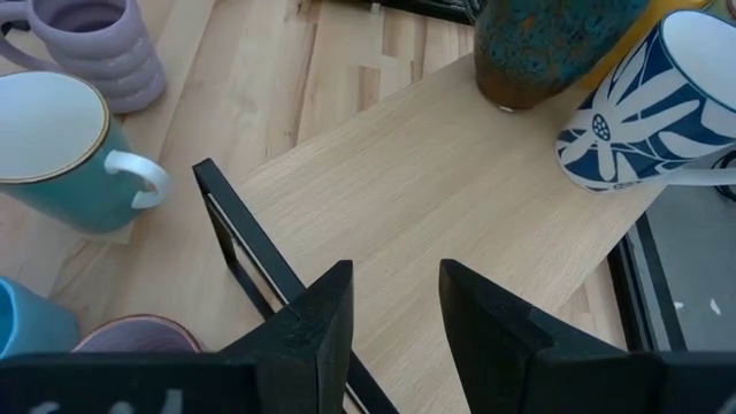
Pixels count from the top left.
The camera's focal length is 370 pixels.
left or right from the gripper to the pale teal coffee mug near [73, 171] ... left
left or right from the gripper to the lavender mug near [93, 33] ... left
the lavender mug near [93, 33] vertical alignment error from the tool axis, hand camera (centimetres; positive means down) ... -8.5
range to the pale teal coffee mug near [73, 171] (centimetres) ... 25.3
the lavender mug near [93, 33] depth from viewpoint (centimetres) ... 31.3
